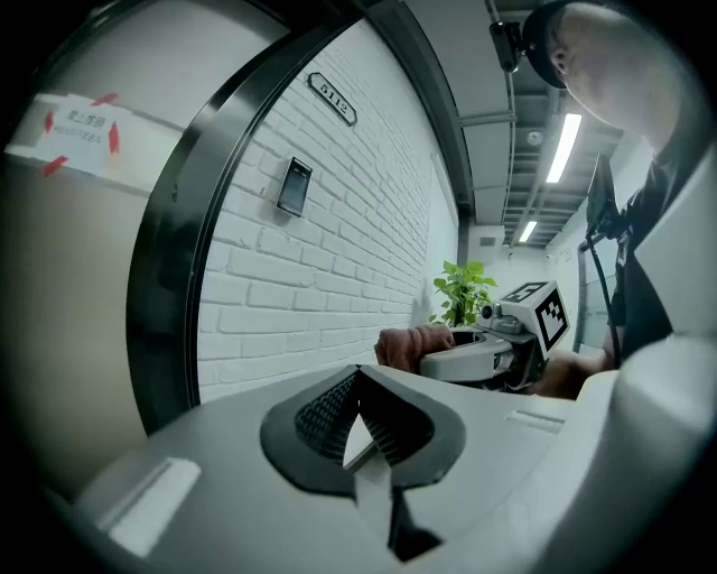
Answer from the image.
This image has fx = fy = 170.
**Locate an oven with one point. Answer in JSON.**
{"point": null}

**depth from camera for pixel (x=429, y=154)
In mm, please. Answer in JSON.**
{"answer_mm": 1410}

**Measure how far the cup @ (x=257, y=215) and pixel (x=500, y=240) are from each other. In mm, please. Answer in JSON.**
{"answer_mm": null}

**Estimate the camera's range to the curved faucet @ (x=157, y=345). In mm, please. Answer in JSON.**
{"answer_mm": null}

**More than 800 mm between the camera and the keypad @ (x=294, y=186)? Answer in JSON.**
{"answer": false}

